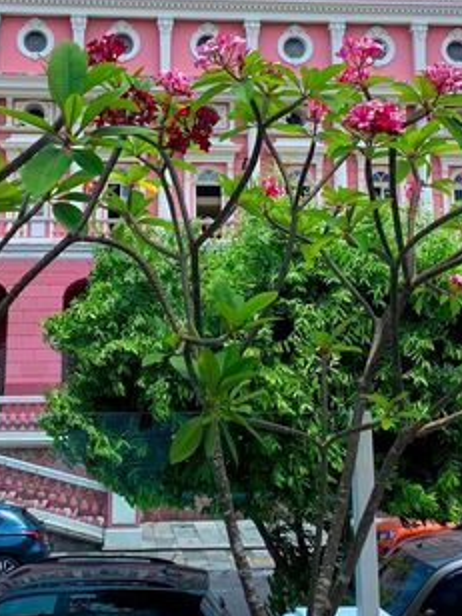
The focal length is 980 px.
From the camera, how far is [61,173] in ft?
8.08

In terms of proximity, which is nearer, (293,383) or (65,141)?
(65,141)

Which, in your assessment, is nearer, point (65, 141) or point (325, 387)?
point (65, 141)

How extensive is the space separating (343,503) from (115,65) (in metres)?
2.07

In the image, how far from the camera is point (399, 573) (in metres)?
7.81

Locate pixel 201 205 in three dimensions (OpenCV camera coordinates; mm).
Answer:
(-809, -2787, 26240)

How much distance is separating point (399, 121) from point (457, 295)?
1.25 m

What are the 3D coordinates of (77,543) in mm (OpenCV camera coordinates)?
(-2265, 3411, 14655)

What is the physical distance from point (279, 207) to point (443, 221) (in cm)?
130

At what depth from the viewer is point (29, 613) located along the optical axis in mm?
5709

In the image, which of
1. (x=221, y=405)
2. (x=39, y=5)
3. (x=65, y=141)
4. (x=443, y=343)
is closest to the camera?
(x=65, y=141)

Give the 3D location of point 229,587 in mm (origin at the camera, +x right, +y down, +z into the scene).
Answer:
(-34, 2931, 10766)

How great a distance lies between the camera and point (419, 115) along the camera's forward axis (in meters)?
3.79

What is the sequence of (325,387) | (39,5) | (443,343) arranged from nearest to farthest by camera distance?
(325,387), (443,343), (39,5)

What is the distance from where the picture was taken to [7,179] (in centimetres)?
303

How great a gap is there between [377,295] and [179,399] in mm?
1882

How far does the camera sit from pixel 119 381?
29.5 feet

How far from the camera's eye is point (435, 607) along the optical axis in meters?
7.45

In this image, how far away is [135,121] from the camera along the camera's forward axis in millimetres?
3619

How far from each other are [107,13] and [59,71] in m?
25.0

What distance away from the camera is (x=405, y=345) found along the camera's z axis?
8393 mm

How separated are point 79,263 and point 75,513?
9.83 meters

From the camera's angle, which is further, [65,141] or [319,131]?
[319,131]
